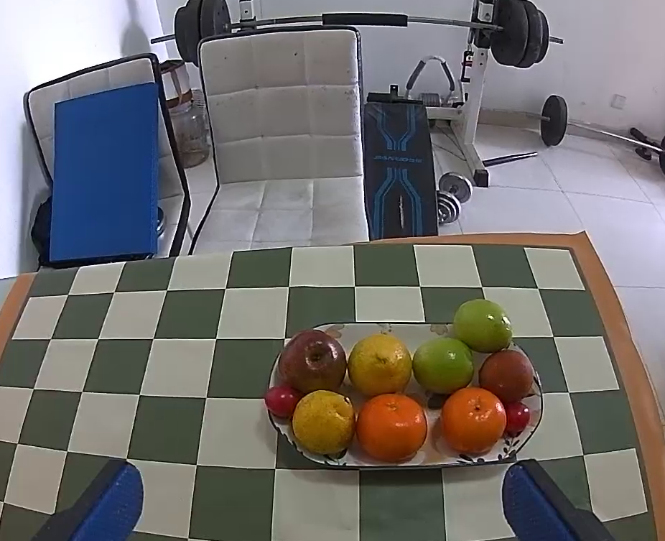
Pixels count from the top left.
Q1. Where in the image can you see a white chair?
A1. <280, 133>

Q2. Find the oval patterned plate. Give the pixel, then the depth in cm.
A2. <316, 455>, 36.5cm

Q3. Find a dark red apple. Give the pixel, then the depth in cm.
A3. <312, 361>, 39.2cm

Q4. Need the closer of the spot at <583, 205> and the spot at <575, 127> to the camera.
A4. The spot at <583, 205>

